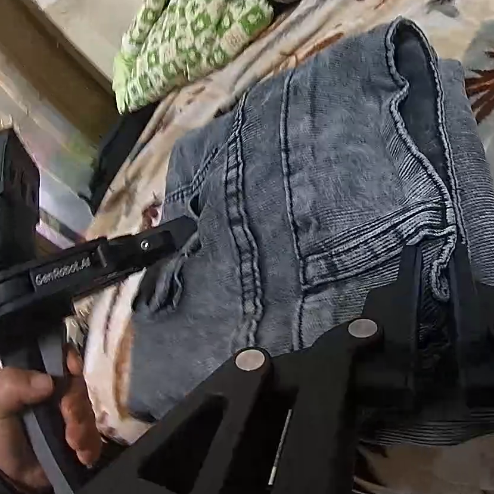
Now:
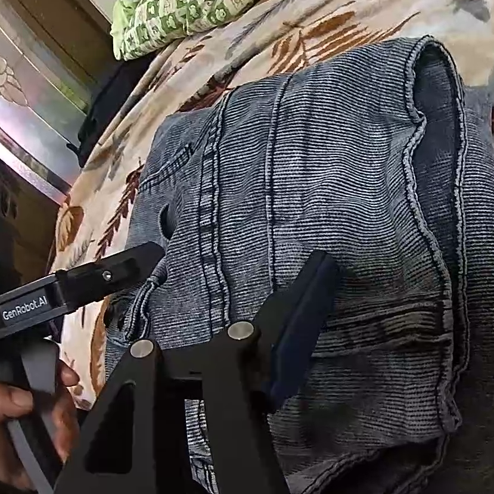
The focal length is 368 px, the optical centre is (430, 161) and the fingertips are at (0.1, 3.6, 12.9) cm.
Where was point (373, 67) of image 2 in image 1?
[361, 49]
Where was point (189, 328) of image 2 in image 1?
[222, 285]
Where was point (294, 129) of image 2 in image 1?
[302, 100]
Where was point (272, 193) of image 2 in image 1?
[287, 150]
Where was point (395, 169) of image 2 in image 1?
[386, 118]
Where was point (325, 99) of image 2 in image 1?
[326, 77]
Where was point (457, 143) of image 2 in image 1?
[435, 94]
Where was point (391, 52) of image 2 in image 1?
[374, 35]
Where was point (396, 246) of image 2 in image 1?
[396, 176]
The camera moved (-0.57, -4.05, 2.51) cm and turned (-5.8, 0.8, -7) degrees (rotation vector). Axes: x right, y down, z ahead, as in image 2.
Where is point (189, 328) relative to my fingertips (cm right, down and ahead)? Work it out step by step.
Same point in image 1: (222, 285)
Lens distortion: too large to triangulate
Estimated depth ~ 12.3 cm
Right of the camera ~ -10.5 cm
Down from the camera ~ 7.3 cm
Offset = (right, down, depth) - fingertips = (-10.5, 7.3, 12.3) - (0.1, 3.6, 12.9) = (-10.6, 3.7, -0.6) cm
Between the fingers? no
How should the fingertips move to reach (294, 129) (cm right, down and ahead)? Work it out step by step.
Same point in image 1: (302, 100)
Lens distortion: small
Without the rotation = (302, 100) rotated by (5.8, -0.8, 7) degrees = (304, 45)
Disparity in y = 45 - 129 = -84 px
Pixels from centre = 45 - 161 = -116 px
Depth = (focal length * move down - pixels from centre * move ahead) / disparity = (368 * (-4.05) - (-116) * 2.51) / (-84) = (-1490.4 - (-291.16)) / (-84) = -1199.24 / (-84) = 14.3 cm
Right of the camera ~ -5.6 cm
Down from the camera ~ -1.3 cm
Offset = (right, down, depth) - fingertips = (-5.6, -1.3, 14.3) - (0.1, 3.6, 12.9) = (-5.7, -4.9, 1.4) cm
Between the fingers? no
